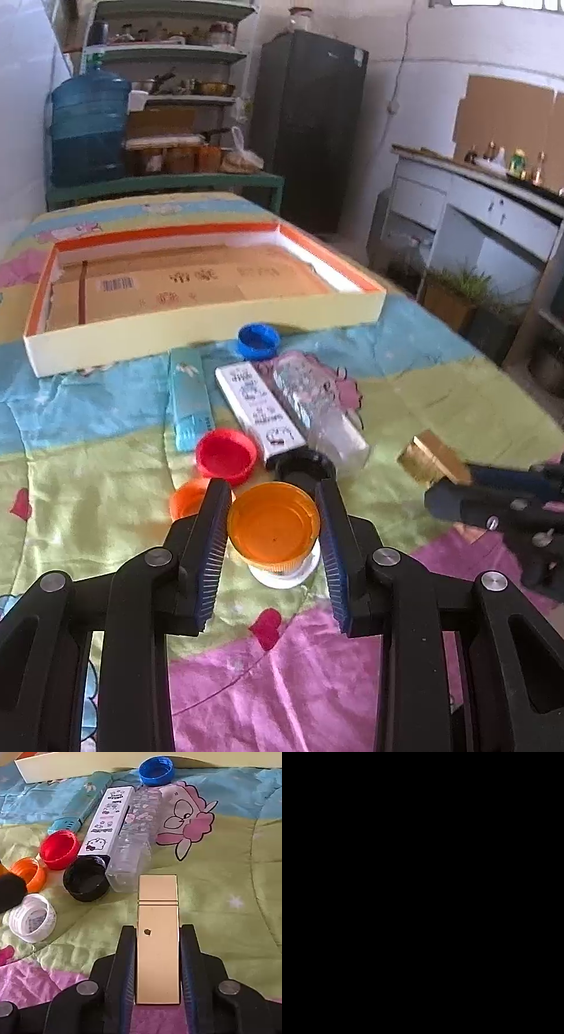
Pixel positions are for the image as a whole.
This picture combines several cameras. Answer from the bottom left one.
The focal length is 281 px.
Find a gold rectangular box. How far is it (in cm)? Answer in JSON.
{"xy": [158, 944], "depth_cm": 11.2}
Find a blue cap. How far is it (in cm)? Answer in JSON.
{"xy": [157, 771], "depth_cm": 24.7}
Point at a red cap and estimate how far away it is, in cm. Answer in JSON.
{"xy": [58, 851], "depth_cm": 20.3}
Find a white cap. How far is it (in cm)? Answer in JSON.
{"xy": [33, 918], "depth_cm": 16.8}
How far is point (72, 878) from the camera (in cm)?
17.9
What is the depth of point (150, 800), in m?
0.20
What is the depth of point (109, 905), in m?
0.17
